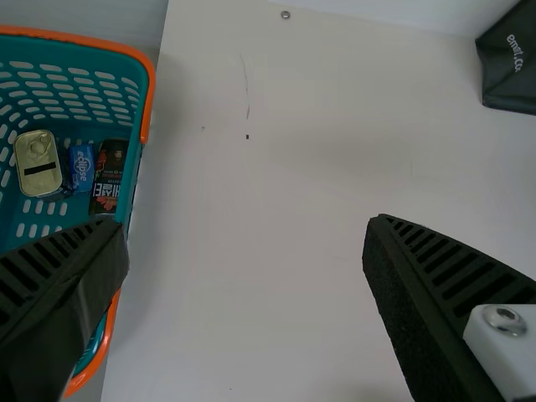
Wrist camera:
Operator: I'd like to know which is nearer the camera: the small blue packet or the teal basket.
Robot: The teal basket.
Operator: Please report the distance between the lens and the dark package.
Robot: 0.461m.
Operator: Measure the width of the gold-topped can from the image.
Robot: 0.057m.
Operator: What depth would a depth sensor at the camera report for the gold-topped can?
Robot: 0.470m.
